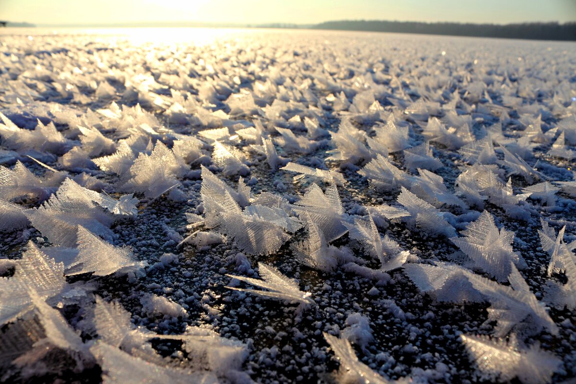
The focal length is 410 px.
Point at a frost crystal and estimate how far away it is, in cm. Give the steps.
Position in the image: (274, 285)
Opposite edges: (226, 275), (313, 300)
Size in pixels = √((313 − 226)² + (300 − 275)²) = 91 px
Actual size ≈ 3.2 cm
Depth = focal length × actual size / size in pixels = 410 × 3.2 / 91 = 14.4 cm
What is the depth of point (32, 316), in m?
0.127
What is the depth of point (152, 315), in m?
0.140
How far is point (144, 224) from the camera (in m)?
0.194
